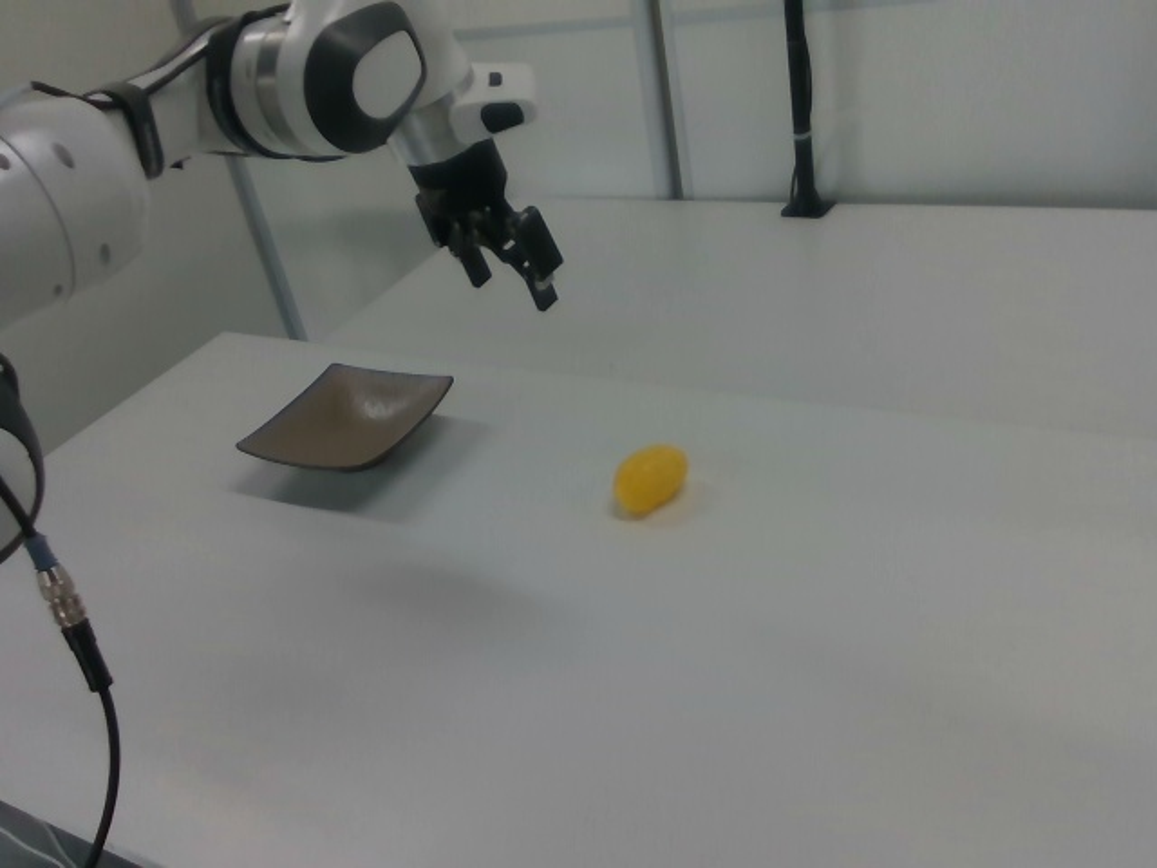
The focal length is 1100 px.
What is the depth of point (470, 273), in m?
1.031
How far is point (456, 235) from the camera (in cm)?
97.7
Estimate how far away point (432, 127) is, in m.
0.853
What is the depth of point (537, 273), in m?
0.935
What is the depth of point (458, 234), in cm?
96.6
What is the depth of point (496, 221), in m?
0.925
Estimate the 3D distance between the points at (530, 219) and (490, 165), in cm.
5.5
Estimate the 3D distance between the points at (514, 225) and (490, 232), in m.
0.043
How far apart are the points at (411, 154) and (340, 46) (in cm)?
13.7
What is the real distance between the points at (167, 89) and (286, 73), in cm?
9.5
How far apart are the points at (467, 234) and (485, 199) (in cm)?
6.8
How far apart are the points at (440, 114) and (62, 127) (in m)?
0.316
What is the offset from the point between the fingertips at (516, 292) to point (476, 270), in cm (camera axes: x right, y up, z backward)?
-3.8, 2.2, -1.6
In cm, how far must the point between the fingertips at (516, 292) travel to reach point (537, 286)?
5.9
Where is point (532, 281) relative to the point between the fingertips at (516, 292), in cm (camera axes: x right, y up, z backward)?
1.8, 0.2, 5.8
